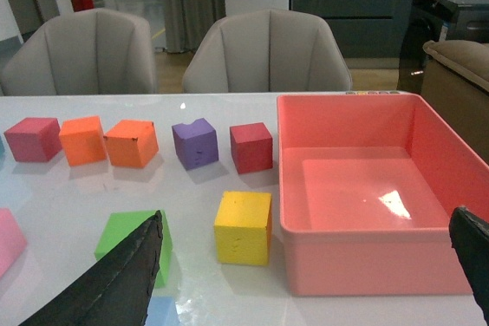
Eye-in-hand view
- how much do i slide the jaws over and up or down so they're lined up on the bright green foam cube at column 122, row 224
- Left by 6 inches, then down by 8 inches.
- the pink foam cube at column 5, row 241 or the yellow foam cube at column 244, row 216 closer to fingers
- The yellow foam cube.
- Compute the distance along the gripper's forward axis from the finger tips to the bright green foam cube at column 122, row 224.
- 8 inches.
